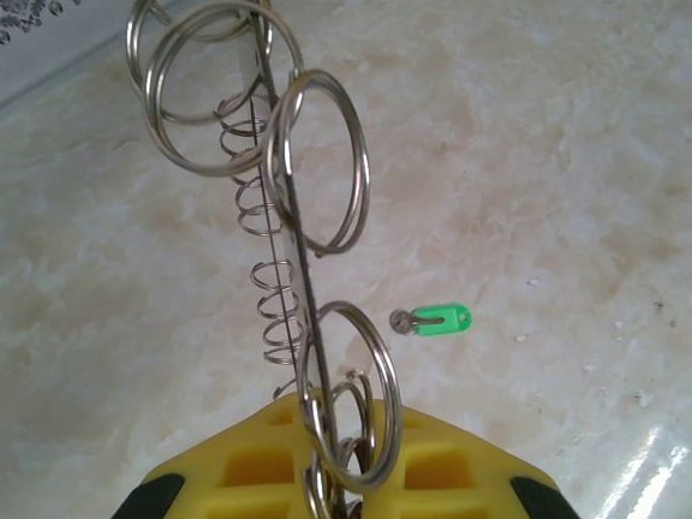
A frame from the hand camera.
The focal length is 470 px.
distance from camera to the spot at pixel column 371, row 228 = 41.9 cm
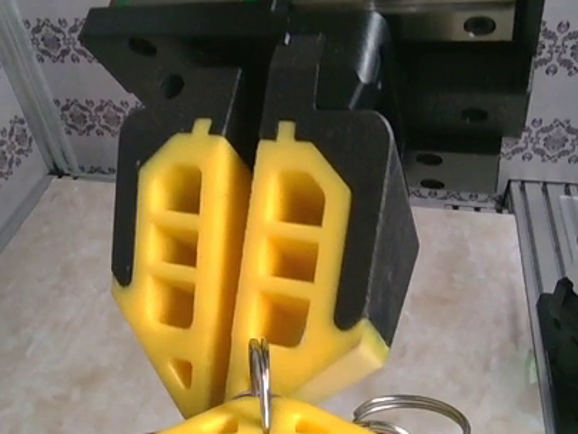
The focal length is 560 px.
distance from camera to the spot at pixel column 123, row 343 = 65.7 cm
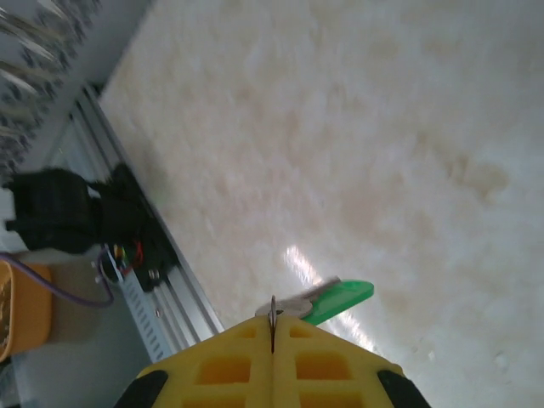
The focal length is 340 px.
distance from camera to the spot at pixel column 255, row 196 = 36.2 cm
